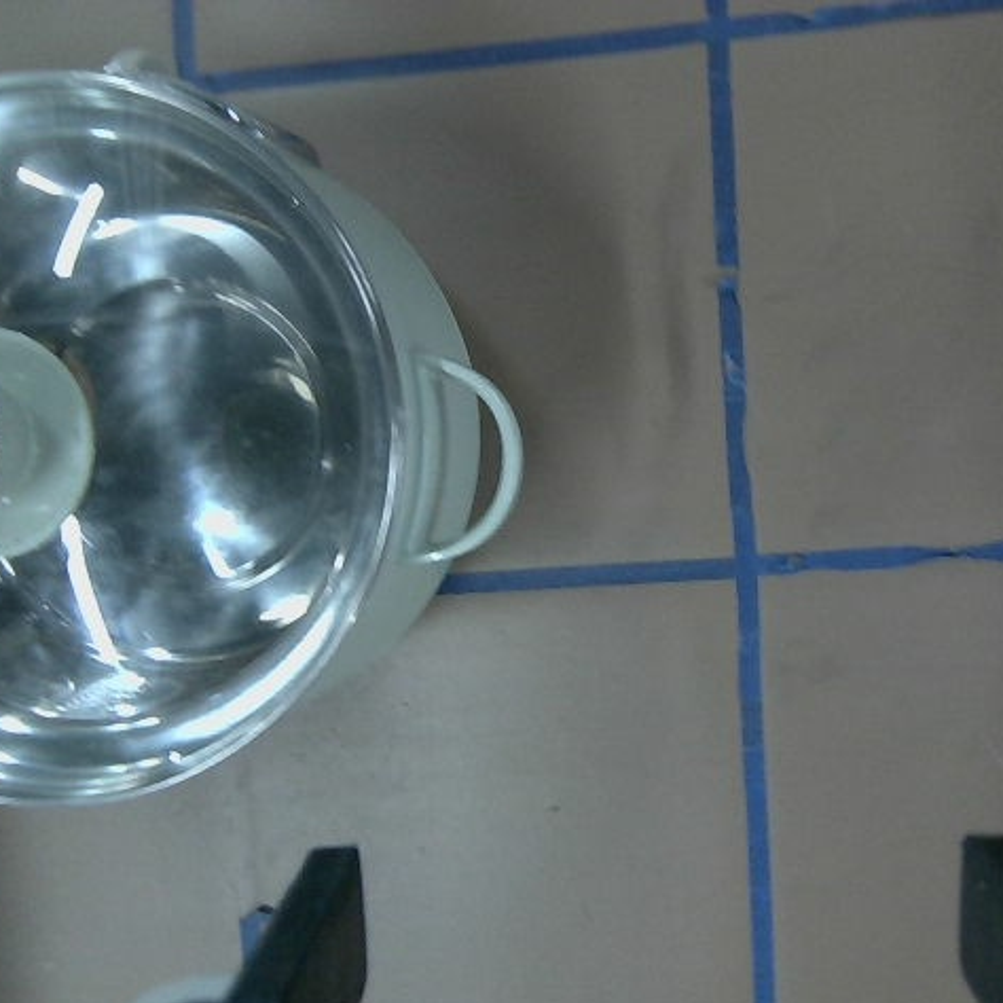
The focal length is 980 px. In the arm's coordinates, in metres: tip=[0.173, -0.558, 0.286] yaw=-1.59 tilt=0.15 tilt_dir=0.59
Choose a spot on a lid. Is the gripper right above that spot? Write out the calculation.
Lid: at (242, 485)
Going straight down, the gripper lands at: (666, 643)
Gap right in the image ≈ -0.174 m
Gap up in the image ≈ 0.074 m
Image right, in the arm's axes = (cos(yaw), sin(yaw)) = (cos(-1.59), sin(-1.59)) = (-0.019, -1.000)
Image up, in the arm's axes = (-sin(yaw), cos(yaw)) = (1.000, -0.019)
Move = gap right × image right + gap up × image up = -0.174 × (-0.019, -1.000) + 0.074 × (1.000, -0.019) = (0.077, 0.173) m
Goal = tip + move = (0.173, -0.558) + (0.077, 0.173) = (0.250, -0.385) m
Distance to move = √(0.077² + 0.173²) = 0.189 m
Lined up (within 0.02 m)? 0.189 ≥ 0.02, so no
